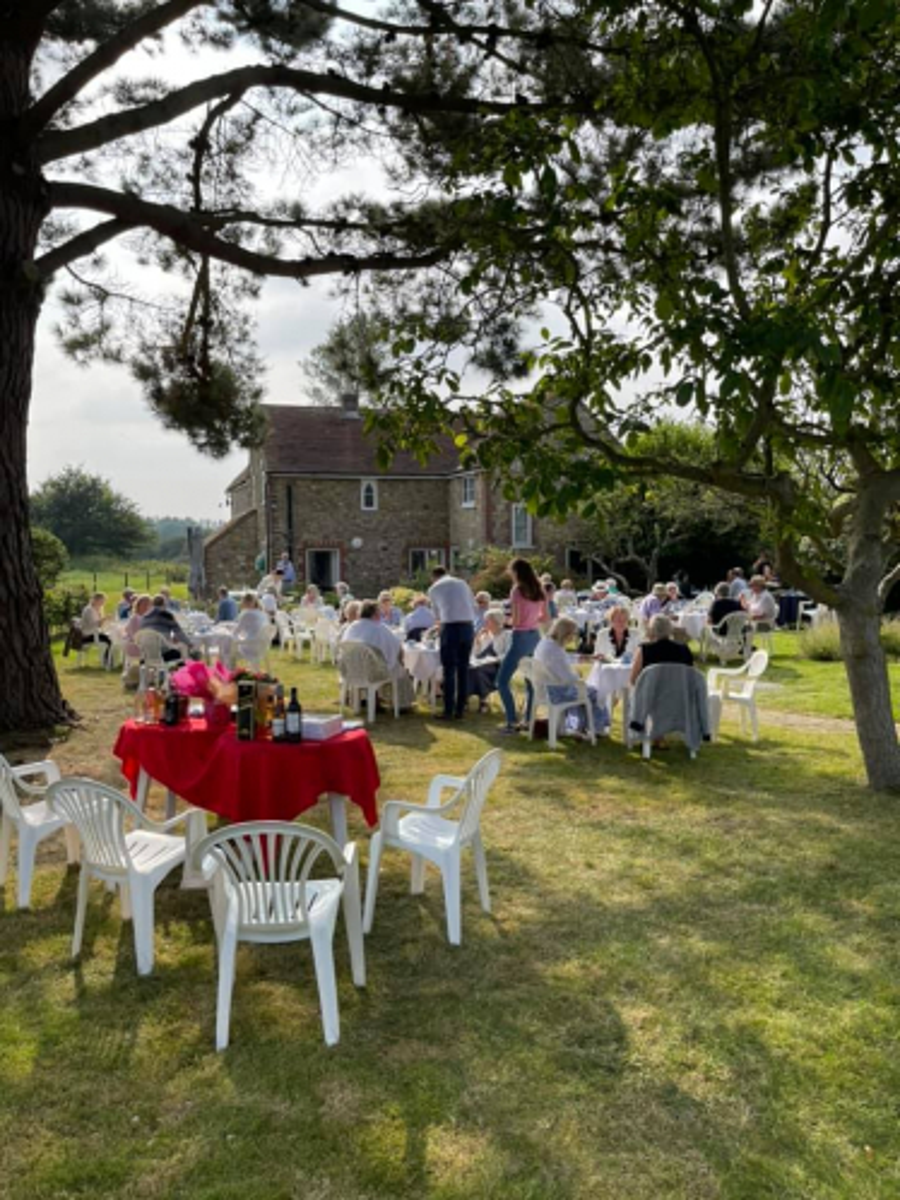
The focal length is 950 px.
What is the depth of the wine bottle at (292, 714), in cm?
514.1
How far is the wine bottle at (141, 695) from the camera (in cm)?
569.7
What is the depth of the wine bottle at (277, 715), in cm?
519.5
